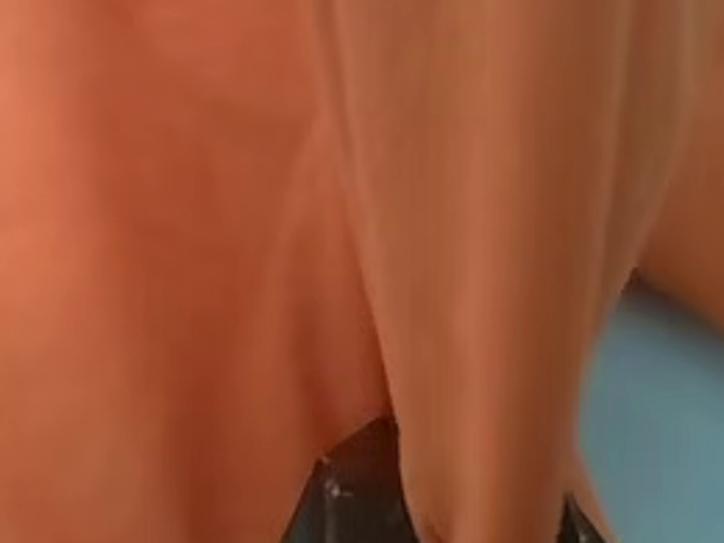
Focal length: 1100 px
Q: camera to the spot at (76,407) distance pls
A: approximately 0.089m
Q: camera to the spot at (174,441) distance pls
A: approximately 0.090m
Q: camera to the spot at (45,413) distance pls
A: approximately 0.089m
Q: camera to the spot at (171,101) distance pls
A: approximately 0.107m
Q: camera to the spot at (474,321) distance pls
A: approximately 0.064m
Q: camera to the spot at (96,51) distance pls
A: approximately 0.107m
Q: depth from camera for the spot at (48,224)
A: approximately 0.098m
